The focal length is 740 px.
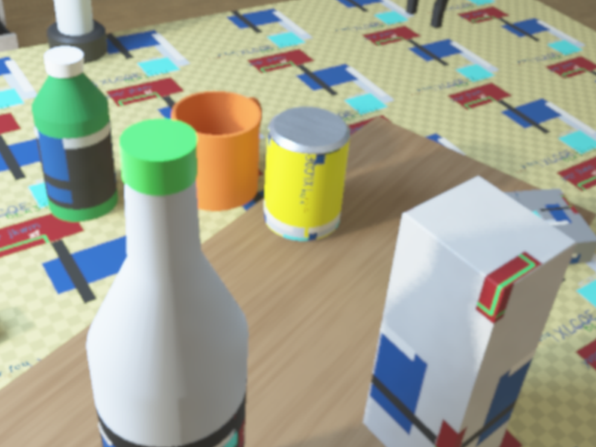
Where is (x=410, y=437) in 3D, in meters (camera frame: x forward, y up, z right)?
(0.512, -0.146, 0.077)

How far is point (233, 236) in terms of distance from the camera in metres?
0.708

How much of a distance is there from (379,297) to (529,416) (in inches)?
6.36

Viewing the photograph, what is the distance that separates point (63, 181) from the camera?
2.241 feet

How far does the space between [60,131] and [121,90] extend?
0.866 feet

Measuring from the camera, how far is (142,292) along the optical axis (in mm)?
329

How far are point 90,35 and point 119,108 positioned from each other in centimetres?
12.6

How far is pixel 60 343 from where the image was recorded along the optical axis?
0.604 m

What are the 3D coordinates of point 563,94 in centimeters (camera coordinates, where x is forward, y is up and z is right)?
(96.9, 17.4, 36.1)

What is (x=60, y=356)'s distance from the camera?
0.592 metres

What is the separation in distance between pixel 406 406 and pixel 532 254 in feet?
0.503

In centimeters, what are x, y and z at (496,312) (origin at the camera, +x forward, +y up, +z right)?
(39.4, -4.8, 10.7)

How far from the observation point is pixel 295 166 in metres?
0.648

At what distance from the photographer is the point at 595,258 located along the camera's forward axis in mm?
717

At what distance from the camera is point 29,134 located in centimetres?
81.6

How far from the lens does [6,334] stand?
23.96 inches
